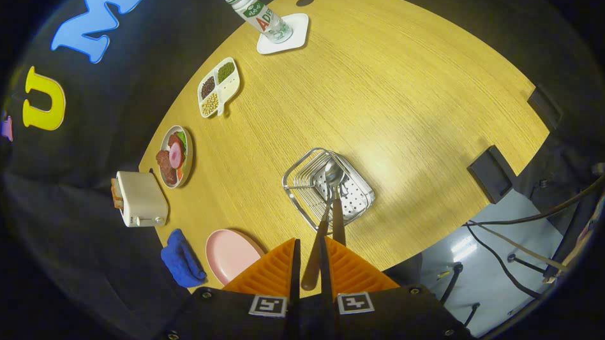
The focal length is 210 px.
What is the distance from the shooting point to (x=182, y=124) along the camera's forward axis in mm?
608

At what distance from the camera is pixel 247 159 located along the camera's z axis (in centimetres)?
43.5

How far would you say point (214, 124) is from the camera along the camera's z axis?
509 mm

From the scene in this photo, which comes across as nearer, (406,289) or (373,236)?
(406,289)

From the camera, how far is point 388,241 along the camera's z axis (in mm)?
282

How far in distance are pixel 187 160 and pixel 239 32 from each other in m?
0.502

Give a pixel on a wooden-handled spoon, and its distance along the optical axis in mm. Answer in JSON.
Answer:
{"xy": [334, 173], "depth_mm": 320}

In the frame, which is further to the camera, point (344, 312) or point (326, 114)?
point (326, 114)

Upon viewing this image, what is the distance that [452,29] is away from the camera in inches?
9.21

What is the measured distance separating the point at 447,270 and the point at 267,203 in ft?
3.538

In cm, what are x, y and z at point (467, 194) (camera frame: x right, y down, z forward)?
(23.7, 4.5, 23.2)

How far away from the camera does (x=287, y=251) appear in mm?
123

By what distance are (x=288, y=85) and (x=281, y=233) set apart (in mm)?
340

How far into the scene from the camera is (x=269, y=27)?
0.355 m

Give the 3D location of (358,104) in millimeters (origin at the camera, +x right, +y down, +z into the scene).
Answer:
(94, -125, 327)

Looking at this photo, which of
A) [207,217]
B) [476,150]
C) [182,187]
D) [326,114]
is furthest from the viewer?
[182,187]

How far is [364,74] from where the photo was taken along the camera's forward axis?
325 mm

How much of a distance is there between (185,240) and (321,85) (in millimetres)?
602
